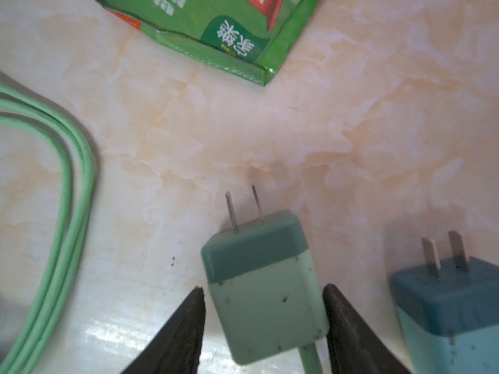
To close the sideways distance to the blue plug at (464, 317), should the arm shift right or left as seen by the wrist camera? right
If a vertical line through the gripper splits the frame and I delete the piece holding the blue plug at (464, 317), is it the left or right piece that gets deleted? right
